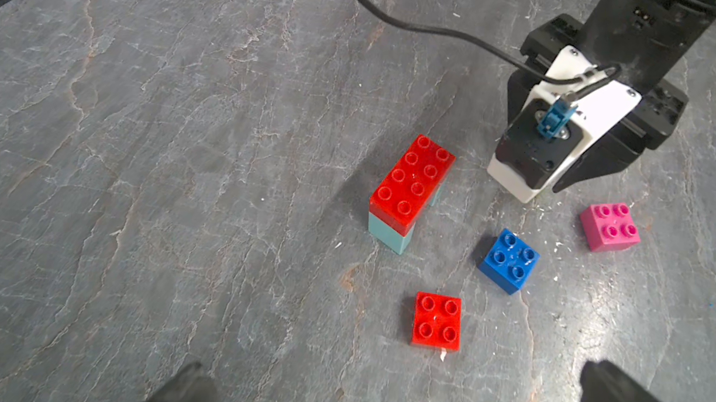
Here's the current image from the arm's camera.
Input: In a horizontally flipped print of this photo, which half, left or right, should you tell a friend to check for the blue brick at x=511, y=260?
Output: Left
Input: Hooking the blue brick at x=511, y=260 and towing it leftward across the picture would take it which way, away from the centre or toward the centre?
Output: Toward the centre
